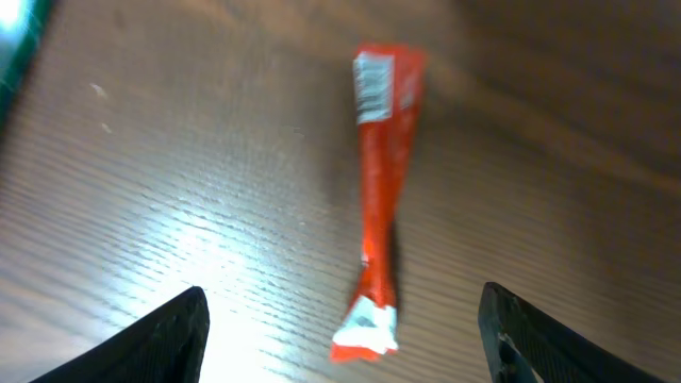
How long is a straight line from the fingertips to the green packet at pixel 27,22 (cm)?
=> Approximately 19.1 centimetres
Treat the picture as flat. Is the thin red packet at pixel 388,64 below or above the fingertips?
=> Above
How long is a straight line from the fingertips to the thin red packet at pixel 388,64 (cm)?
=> Approximately 12.7 centimetres
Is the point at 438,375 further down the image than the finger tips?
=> Yes
